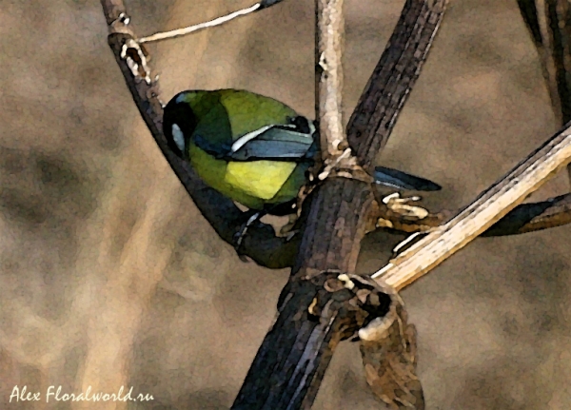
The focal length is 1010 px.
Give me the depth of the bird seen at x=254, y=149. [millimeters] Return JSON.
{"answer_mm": 439}
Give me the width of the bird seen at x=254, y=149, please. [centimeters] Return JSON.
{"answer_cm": 6.8}
